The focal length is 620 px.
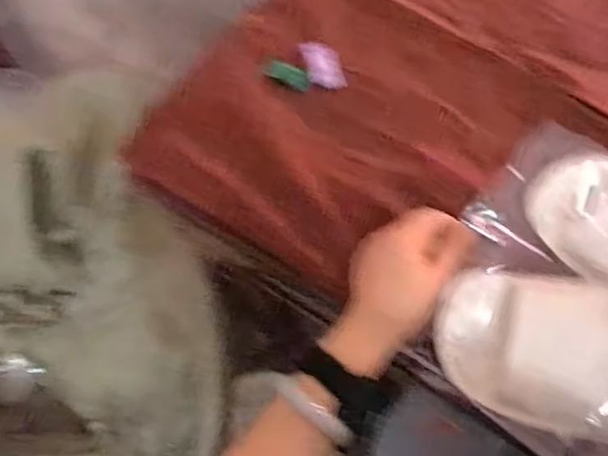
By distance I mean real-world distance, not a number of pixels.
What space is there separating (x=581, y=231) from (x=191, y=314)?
0.510 meters

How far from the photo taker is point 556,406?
1.421 feet

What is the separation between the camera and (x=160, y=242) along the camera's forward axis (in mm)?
816

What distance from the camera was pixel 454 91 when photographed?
0.612m

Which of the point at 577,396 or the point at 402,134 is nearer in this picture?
the point at 577,396

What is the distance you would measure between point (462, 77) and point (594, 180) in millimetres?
181

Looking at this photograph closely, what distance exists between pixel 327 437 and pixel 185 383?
0.416m

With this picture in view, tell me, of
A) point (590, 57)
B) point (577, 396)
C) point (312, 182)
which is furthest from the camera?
point (590, 57)

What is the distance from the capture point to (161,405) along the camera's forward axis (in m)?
0.826

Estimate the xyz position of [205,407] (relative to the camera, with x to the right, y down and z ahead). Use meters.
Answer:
(-0.124, 0.234, 0.822)

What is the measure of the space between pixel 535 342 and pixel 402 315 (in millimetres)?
104

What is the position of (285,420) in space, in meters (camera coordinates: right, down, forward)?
(-0.012, 0.138, 0.445)

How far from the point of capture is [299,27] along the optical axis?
0.651m

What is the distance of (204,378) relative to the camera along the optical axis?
82.5cm

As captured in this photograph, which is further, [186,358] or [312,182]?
[186,358]

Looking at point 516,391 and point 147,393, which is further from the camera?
point 147,393

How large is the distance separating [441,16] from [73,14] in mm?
1798

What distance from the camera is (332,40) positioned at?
0.646m

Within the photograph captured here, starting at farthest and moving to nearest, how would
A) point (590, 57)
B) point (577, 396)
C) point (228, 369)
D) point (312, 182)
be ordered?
point (228, 369)
point (590, 57)
point (312, 182)
point (577, 396)

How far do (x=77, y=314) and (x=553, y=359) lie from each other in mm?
609

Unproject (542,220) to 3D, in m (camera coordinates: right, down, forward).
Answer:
(0.206, -0.007, 0.512)

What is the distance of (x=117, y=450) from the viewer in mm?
825

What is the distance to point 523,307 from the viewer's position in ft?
1.509
